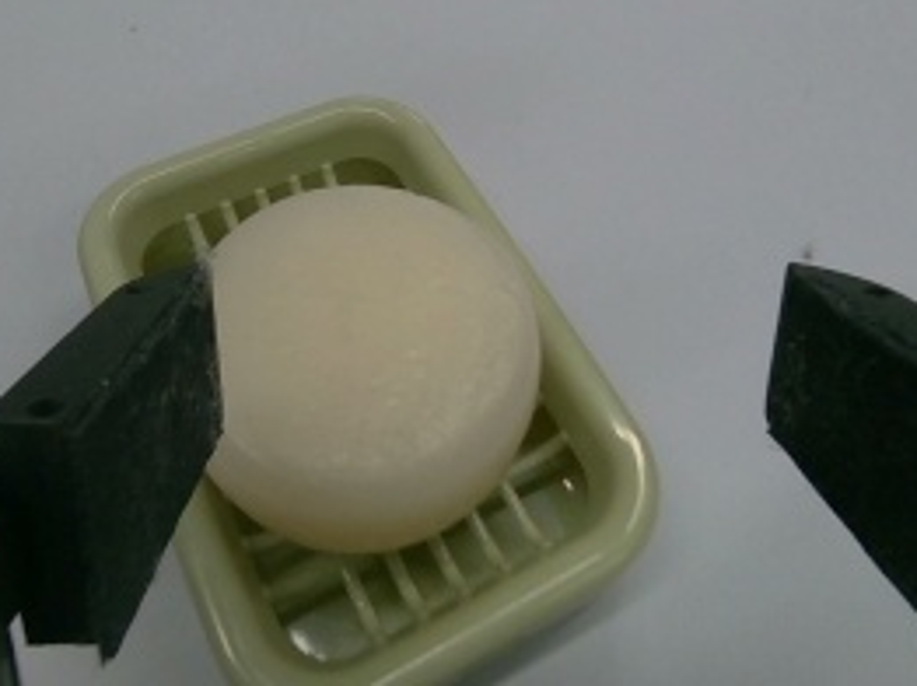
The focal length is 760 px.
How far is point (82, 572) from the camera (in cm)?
6.4
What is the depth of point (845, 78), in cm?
24.0
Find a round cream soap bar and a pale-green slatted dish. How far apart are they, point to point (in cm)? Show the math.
Round cream soap bar: at (372, 362), depth ≈ 12.9 cm
Pale-green slatted dish: at (572, 407), depth ≈ 14.9 cm
Gap across the image ≈ 4.0 cm
Depth gap = 14.9 - 12.9 = 2.0 cm
Total distance = √(gap across the image² + depth gap²) = √(4.0² + 2.0²) = 4.5 cm
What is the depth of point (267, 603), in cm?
13.4
